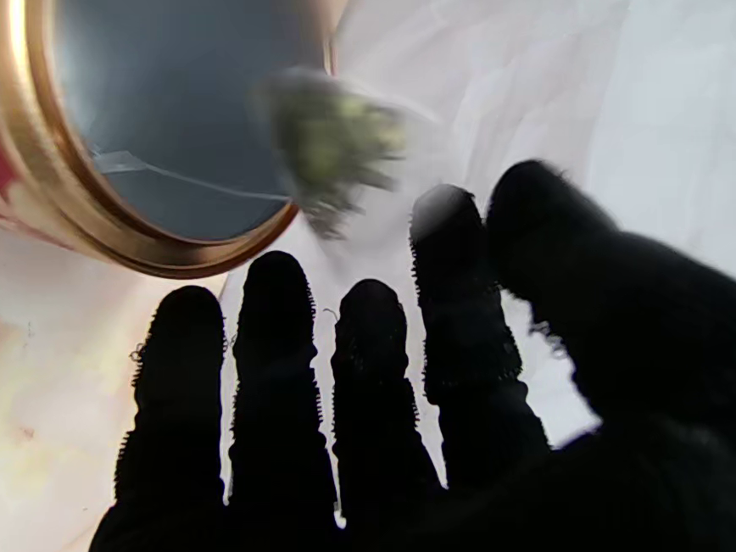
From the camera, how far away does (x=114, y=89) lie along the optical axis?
81mm

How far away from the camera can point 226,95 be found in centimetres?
10.5

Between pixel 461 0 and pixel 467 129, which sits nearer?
pixel 467 129

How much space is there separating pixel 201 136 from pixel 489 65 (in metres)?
0.315

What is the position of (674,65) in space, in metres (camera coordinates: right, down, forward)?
(0.196, -0.135, 0.292)

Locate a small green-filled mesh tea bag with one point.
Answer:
(326, 141)

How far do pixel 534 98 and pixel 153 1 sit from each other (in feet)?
0.956

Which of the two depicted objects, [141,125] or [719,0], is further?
[719,0]

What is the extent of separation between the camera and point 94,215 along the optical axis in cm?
8.3

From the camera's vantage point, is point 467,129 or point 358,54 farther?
point 358,54

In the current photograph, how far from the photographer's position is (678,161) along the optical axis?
25.7cm

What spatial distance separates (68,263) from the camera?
258 millimetres

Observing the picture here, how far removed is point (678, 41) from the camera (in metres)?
0.300

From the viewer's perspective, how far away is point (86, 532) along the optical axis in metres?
0.302

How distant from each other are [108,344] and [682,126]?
0.370 metres

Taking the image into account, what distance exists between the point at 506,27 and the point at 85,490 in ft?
1.483

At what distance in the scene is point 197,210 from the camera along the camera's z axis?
10.2cm

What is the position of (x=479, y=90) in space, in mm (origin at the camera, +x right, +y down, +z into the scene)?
(84, -141, 347)
